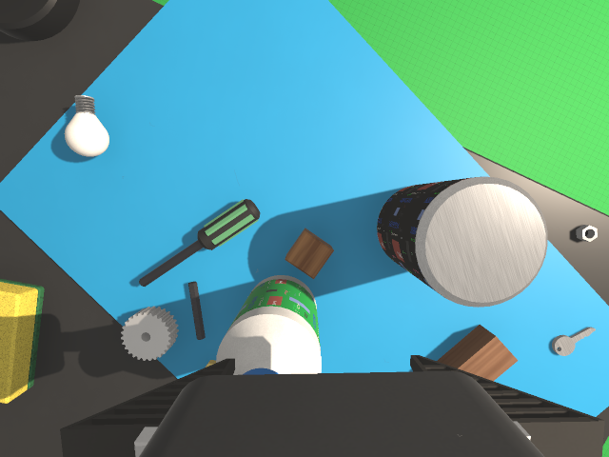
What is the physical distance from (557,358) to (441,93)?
0.808 meters

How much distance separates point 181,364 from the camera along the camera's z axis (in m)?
0.301

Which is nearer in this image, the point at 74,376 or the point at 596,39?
the point at 74,376

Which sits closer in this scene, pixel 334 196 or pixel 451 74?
pixel 334 196

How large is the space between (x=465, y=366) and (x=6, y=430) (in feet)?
1.413

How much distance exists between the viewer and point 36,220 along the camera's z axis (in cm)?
29.0

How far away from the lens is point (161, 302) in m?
0.296

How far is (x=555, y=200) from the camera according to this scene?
288 mm

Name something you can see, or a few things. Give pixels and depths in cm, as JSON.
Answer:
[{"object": "bottle", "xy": [275, 330], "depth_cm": 18.5}, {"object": "bulb", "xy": [86, 129], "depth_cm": 25.5}, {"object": "screwdriver", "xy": [211, 235], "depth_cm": 26.9}, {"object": "block", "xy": [309, 253], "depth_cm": 26.2}, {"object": "can", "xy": [466, 238], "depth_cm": 17.8}, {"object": "gear", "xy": [149, 333], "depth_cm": 28.1}]

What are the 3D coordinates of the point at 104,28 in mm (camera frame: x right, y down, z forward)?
(-171, -171, 278)

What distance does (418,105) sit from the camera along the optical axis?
0.914ft

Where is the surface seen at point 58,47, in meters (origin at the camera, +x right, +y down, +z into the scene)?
(-0.212, -0.156, 0.279)

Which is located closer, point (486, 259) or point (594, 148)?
point (486, 259)

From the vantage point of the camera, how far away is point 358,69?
0.276m

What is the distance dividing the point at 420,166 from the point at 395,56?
0.771 m

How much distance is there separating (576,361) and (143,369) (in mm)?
401

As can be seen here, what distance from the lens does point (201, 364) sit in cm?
30.1

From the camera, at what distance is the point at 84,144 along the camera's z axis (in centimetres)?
25.6
